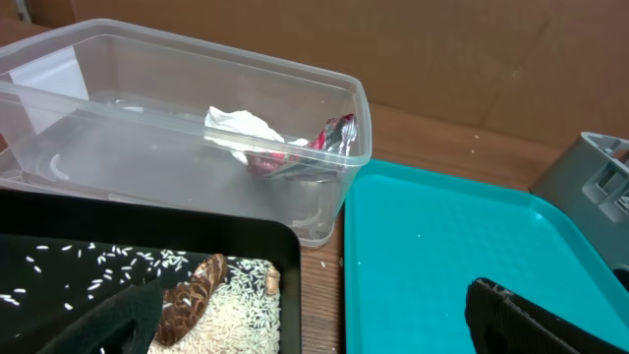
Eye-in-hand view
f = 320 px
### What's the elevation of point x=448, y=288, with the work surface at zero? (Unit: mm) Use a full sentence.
Measured up from the work surface, point x=448, y=288 is at 0 mm.

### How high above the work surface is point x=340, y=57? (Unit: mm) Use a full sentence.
Point x=340, y=57 is 65 mm above the work surface.

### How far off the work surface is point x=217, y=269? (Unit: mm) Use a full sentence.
Point x=217, y=269 is 17 mm above the work surface.

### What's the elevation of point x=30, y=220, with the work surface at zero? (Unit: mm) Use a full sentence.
Relative to the work surface, the height of point x=30, y=220 is 19 mm.

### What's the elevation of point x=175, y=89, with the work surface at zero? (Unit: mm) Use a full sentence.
Relative to the work surface, the height of point x=175, y=89 is 38 mm.

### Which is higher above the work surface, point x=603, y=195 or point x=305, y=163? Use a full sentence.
Of point x=603, y=195 and point x=305, y=163, point x=305, y=163 is higher.

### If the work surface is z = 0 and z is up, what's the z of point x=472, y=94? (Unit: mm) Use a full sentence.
Measured up from the work surface, point x=472, y=94 is at 61 mm.

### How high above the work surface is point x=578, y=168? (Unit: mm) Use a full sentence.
Point x=578, y=168 is 69 mm above the work surface.

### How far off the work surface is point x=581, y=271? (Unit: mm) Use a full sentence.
Measured up from the work surface, point x=581, y=271 is at 0 mm.

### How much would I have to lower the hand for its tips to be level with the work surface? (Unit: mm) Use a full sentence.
The tool tip's height over the work surface is 151 mm.

